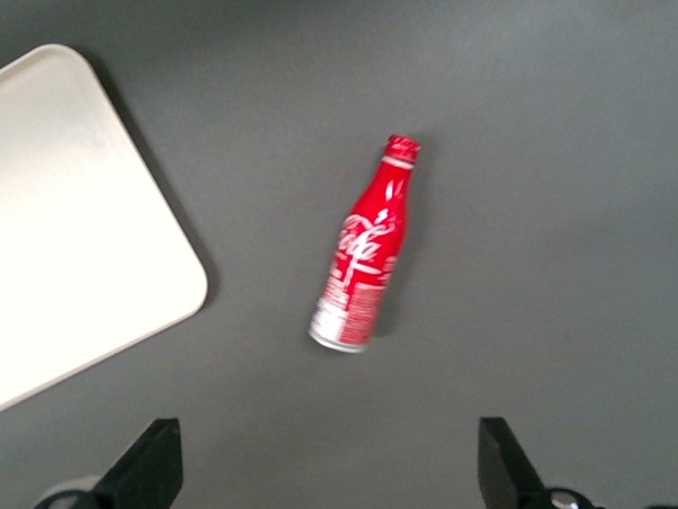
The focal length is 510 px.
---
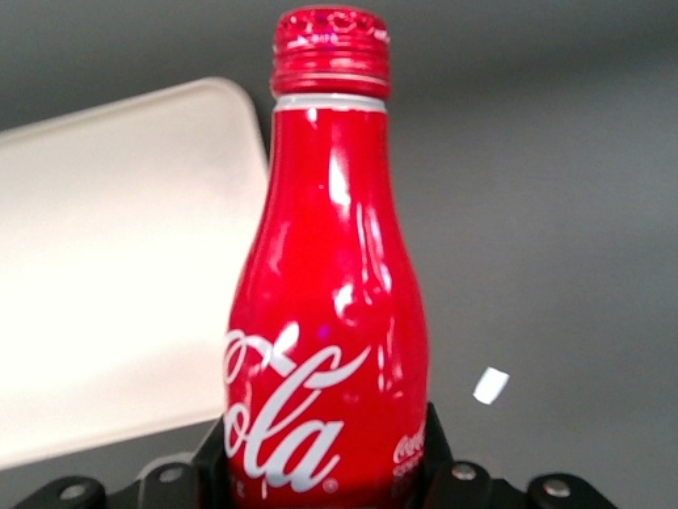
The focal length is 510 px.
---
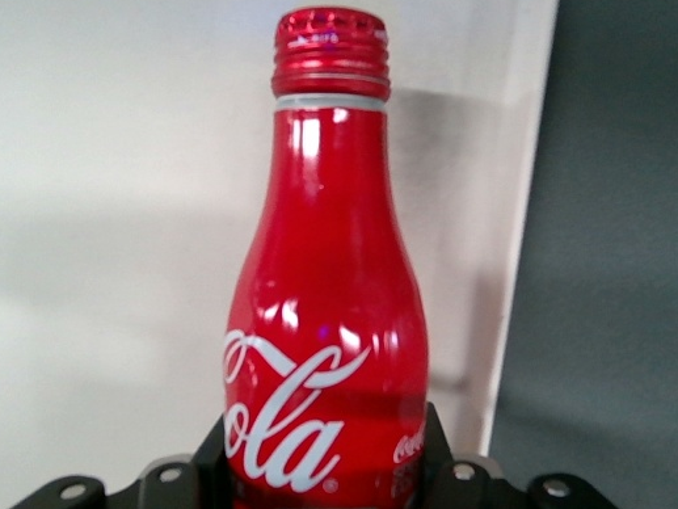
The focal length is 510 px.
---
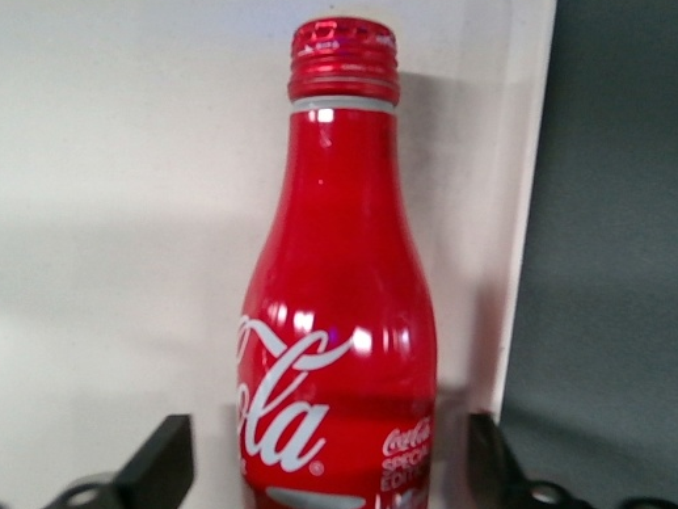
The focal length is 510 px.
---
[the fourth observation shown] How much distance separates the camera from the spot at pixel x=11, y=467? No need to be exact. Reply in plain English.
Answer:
Somewhere near 7 inches.
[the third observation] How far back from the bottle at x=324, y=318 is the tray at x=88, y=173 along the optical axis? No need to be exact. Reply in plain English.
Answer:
The tray at x=88, y=173 is farther by 3 inches.
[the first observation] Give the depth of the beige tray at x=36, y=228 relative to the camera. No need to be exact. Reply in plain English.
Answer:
19 inches from the camera.
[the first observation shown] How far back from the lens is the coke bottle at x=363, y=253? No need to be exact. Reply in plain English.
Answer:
About 16 inches from the camera.
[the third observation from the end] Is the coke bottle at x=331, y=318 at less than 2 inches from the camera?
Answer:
No
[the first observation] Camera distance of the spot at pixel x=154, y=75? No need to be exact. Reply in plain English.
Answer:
That's 18 inches.
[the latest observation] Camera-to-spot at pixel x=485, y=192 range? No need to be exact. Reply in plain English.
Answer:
About 6 inches.
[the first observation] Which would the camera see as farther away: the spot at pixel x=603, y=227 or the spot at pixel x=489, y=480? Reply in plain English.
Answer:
Looks like the spot at pixel x=603, y=227.
